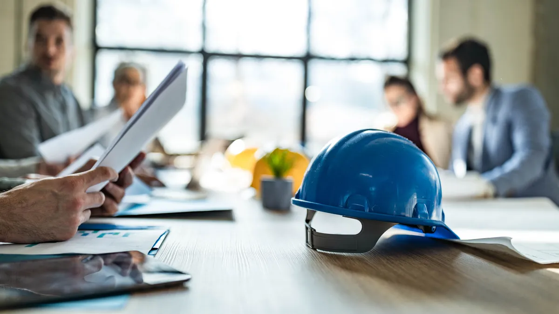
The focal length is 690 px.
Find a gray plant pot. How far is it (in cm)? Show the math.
Position in the image: (276, 192)
Edges: (263, 177), (289, 208)
Size in pixels = sqrt((289 - 263)**2 + (208 - 177)**2) = 40 px
Physical size ~ 9.7 cm
Distance = focal length * physical size / size in pixels = 690 * 9.7 / 40 = 167.3 cm
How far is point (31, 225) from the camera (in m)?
1.121
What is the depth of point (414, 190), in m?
1.108
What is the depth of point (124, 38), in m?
4.664
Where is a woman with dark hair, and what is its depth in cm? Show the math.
Position in the image: (417, 122)
Edges: (386, 79), (447, 166)
Size in pixels = sqrt((447 - 386)**2 + (166 - 79)**2) = 106 px
Physical size ~ 55.9 cm
Distance = focal length * physical size / size in pixels = 690 * 55.9 / 106 = 363.9 cm
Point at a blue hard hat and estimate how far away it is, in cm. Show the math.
Position in the image: (372, 189)
Edges: (298, 189), (440, 190)
Size in pixels = sqrt((440 - 298)**2 + (190 - 189)**2) = 142 px
Physical size ~ 22.9 cm
Distance = focal length * physical size / size in pixels = 690 * 22.9 / 142 = 111.3 cm
